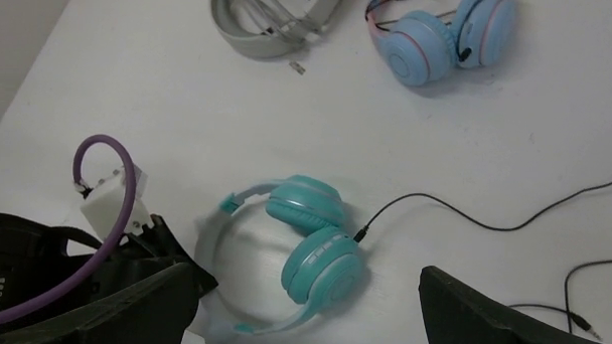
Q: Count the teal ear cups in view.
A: Two
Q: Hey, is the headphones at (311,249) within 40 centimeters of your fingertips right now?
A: Yes
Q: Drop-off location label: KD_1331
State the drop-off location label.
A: KD_1331
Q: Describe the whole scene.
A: Several items lie on a plain white surface, including a teal headset in the middle, a blue one near the top right and a grey band-shaped item near the top. Thin black cables run across the right side. Dark gripper parts and a purple cable show at the lower edges and left.
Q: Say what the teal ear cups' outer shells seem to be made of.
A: Plastic
